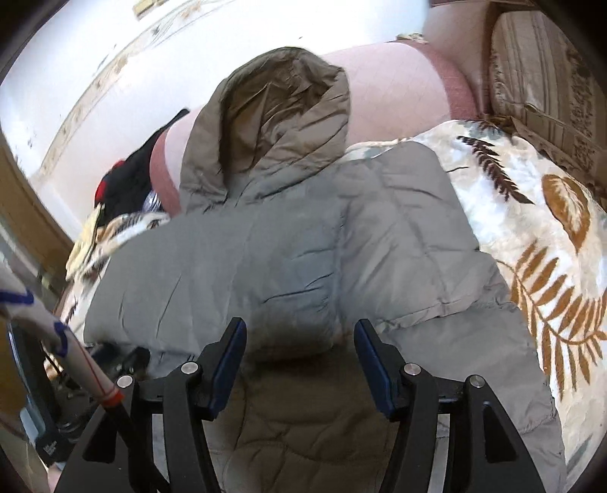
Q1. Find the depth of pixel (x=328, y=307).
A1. 13.7 centimetres, roughly.

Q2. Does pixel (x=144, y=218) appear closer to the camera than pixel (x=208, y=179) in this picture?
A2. No

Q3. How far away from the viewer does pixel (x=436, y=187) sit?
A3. The depth is 16.5 centimetres.

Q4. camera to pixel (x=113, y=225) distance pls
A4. The depth is 51.8 centimetres.

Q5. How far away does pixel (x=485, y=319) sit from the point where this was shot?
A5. Pixel (x=485, y=319) sits about 11.0 centimetres away.

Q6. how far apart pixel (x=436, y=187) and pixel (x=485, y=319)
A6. They're about 11.4 centimetres apart.

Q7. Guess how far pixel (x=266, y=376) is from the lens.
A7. Roughly 14.4 centimetres from the viewpoint.

